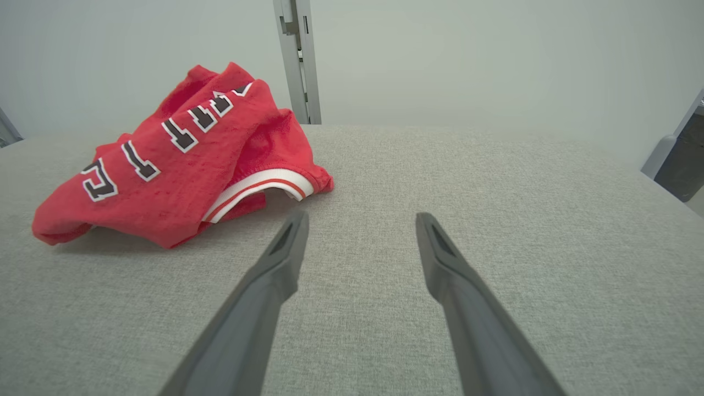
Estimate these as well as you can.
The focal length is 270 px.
Operator: Need depth of point <488, 120> from the camera.
Robot: Roughly 70.3cm.
Operator: Say the depth of point <76, 171>.
Robot: I'd estimate 32.8cm.
Operator: Less than 40cm between the lens and point <615, 249>?
Robot: Yes
Operator: What's the camera depth reading for point <265, 184>?
Robot: I'd say 21.4cm.
Operator: does point <490, 94> sit closer to the lens than point <82, 355> does
Robot: No
Operator: If I'm looking through this camera, how far away is point <501, 268>?
Robot: It's roughly 20.0cm from the lens.
Operator: Tell me how far it is between point <488, 120> and point <615, 249>.
Robot: Best guess: 56.4cm.
Operator: Please give distance of point <490, 94> from point <82, 355>.
Robot: Somewhere around 80.4cm.
